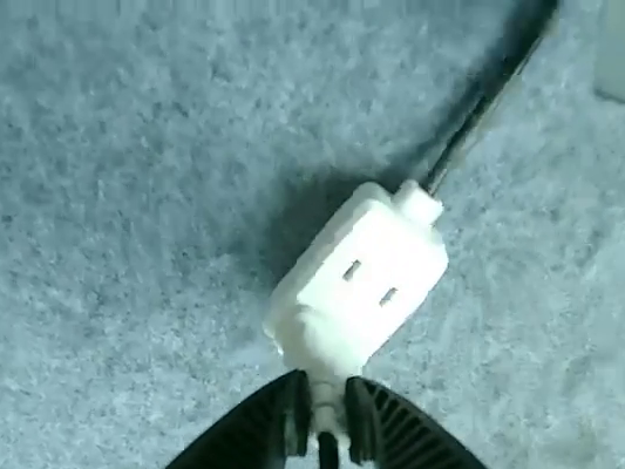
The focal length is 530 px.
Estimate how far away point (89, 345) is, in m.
0.165
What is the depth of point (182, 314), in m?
0.158
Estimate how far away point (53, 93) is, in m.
0.132
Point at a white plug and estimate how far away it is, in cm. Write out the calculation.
Position in the image: (374, 260)
Opposite edges: (286, 363), (432, 197)
Size in the image = sqrt((432 - 286)^2 + (363 - 197)^2) = 221 px
True size: about 5.3 cm
Depth = focal length * true size / size in the image = 530 * 5.3 / 221 = 12.7 cm
